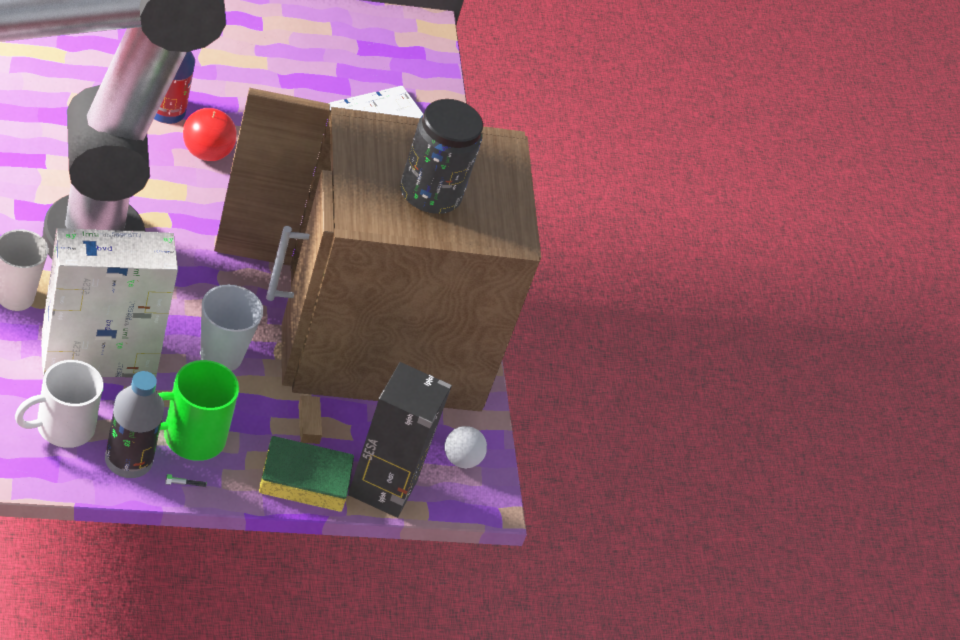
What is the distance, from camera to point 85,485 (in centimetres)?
277.8

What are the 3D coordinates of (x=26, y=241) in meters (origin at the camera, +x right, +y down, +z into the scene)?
(-0.610, -0.106, 2.915)

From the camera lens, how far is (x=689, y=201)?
14.665 feet

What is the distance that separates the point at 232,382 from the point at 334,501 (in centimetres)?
20.4

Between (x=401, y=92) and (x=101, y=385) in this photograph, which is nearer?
(x=101, y=385)

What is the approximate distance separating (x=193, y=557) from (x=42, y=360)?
2.609ft

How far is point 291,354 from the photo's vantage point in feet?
9.553

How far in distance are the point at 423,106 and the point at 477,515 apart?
78.7 cm

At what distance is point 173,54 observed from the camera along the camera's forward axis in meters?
2.755

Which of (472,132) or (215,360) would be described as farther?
(215,360)

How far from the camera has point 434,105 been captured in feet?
8.975

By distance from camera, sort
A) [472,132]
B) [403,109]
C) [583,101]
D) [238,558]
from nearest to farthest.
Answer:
1. [472,132]
2. [403,109]
3. [238,558]
4. [583,101]

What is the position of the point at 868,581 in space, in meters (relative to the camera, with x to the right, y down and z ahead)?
(0.701, 0.472, 3.915)

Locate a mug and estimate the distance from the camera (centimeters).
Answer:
(200, 410), 276.8 centimeters

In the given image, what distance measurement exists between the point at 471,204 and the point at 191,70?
0.583 meters

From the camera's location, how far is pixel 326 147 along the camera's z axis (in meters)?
2.926

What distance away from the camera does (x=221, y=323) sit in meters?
2.966

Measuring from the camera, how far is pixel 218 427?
2.805m
